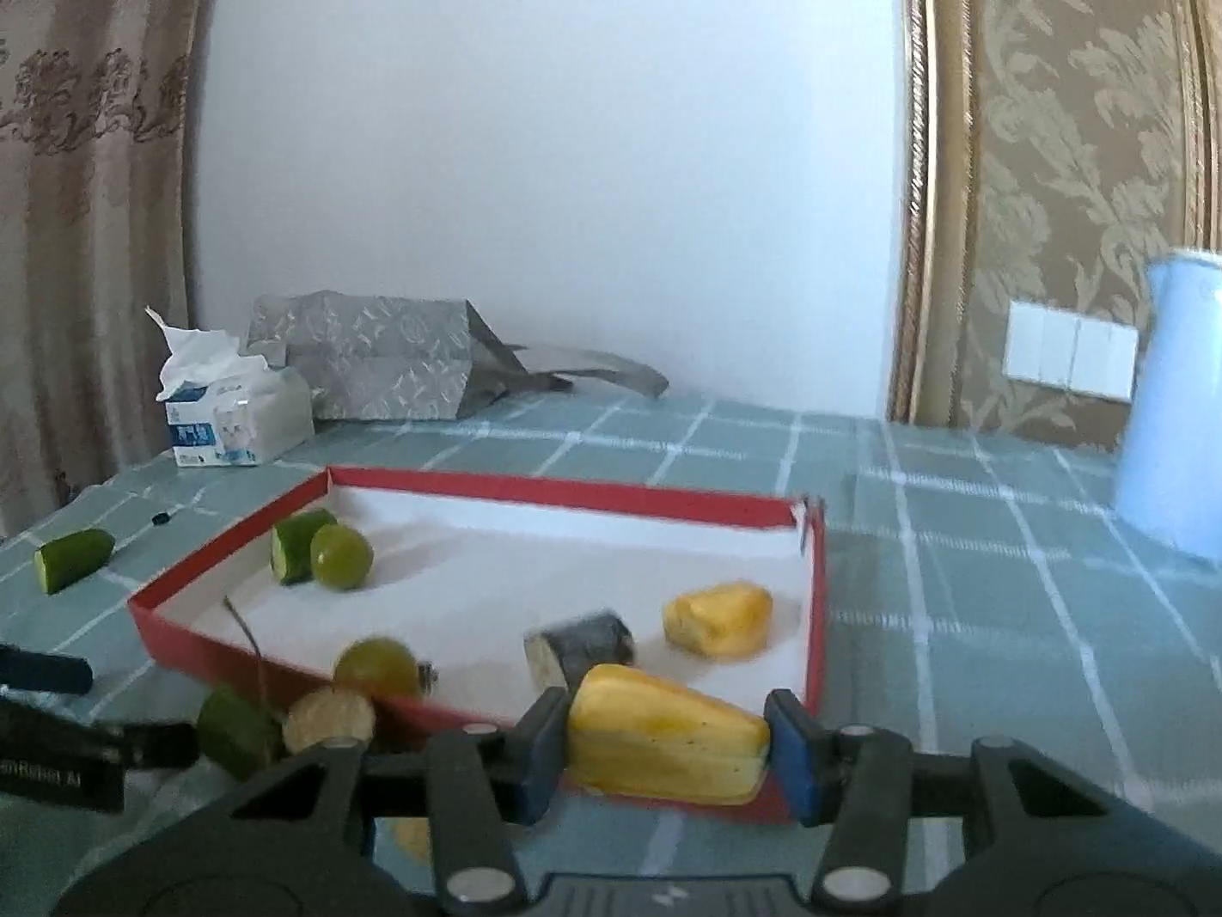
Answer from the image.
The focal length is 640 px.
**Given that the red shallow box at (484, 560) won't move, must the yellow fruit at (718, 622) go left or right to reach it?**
Left

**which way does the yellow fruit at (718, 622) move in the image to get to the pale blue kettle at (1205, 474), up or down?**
Up

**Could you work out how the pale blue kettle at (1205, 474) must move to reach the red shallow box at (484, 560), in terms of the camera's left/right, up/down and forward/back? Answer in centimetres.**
Left by 50.6 cm, down by 6.2 cm and back by 1.1 cm

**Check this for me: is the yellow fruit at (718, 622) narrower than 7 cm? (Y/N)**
Y

